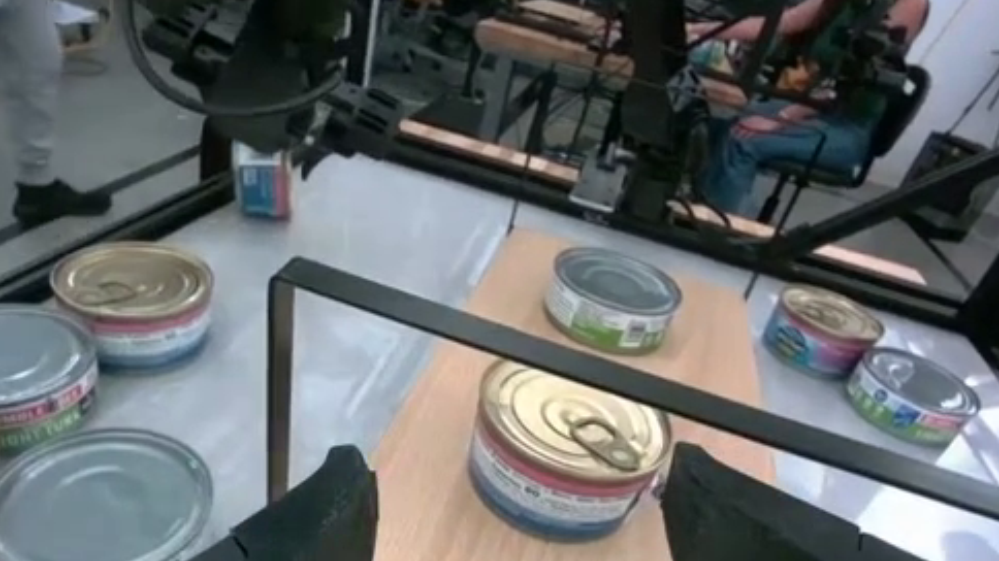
If the robot picked up the silver-lidded tin seen at (93, 508), would it need to carry it left or right to reach the gold-lidded tin seen at (570, 444)?
(A) right
(B) left

(A) right

Would the gripper fingertips overshoot the gold-lidded tin seen at (570, 444) given a forward move of 3 inches?
(A) Yes
(B) No

(B) No

